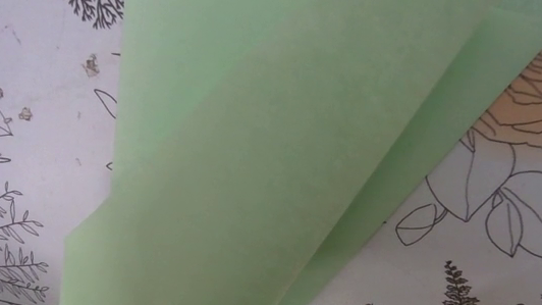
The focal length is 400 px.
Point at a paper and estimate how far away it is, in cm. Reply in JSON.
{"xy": [248, 214], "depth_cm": 8.2}
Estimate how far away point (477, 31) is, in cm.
6.6
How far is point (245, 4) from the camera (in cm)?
7.5
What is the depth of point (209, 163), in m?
0.08
